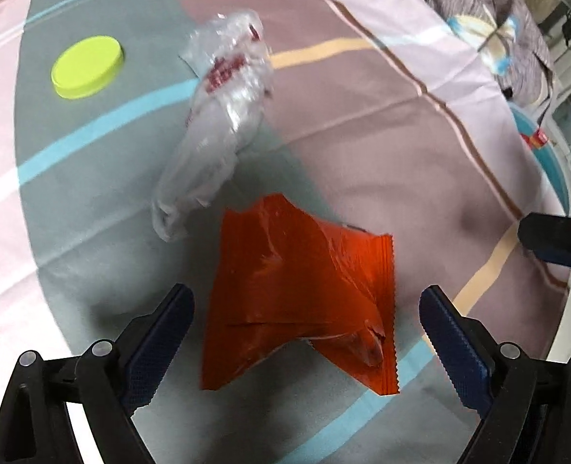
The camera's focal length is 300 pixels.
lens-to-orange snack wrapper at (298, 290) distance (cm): 9
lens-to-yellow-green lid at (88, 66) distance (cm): 14
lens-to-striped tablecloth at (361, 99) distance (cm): 19
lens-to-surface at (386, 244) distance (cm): 14
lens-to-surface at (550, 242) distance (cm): 10
